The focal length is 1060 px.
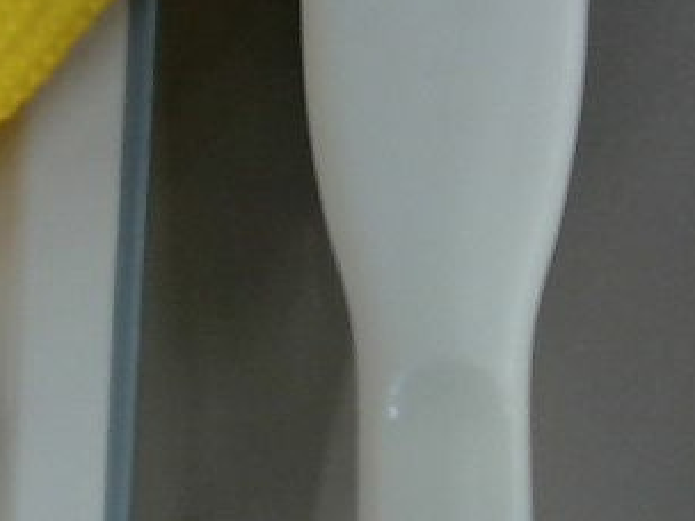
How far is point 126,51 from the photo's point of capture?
0.633 feet

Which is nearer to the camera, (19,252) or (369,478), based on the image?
(369,478)

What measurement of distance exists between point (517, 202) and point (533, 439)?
96mm

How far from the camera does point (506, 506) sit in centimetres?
12.1

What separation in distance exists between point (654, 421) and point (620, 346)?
0.65 inches

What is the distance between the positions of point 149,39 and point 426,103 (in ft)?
0.293

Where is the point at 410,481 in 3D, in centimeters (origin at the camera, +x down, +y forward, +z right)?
(2.5, 12.1, 0.7)

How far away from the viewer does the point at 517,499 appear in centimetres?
12.2

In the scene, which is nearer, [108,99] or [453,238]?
[453,238]

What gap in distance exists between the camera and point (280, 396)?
204mm

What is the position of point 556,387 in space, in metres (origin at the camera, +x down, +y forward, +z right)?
(0.024, 0.205, 0.040)

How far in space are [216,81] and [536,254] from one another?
0.091 meters

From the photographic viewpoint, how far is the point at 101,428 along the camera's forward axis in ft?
0.665

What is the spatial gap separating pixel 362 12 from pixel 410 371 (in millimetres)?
42

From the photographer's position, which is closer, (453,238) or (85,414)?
(453,238)

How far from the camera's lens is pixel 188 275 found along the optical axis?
20.1cm

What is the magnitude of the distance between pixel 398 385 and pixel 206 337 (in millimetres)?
87

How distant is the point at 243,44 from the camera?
0.194 meters

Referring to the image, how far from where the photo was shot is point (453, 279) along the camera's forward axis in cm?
12.1

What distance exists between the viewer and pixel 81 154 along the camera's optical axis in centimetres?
19.6

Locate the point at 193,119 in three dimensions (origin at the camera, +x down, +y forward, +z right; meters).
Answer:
(-0.026, 0.196, -0.029)
